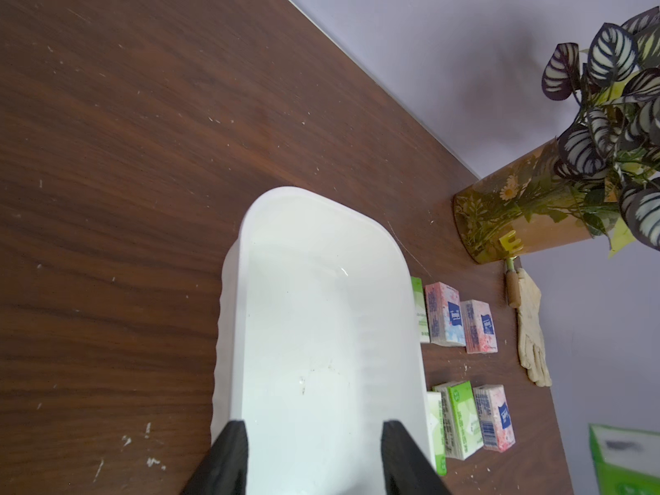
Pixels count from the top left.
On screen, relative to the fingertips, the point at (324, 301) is higher.
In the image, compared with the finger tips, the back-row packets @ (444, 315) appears higher.
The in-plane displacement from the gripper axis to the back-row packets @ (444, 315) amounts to 15.2 centimetres right and 11.9 centimetres down.
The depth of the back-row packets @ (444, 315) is 34.5 centimetres.
